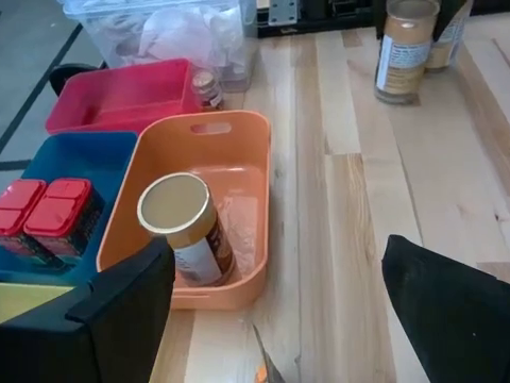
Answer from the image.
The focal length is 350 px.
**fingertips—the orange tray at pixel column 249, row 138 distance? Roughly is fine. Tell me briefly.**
Around 0.30 meters, I'd say.

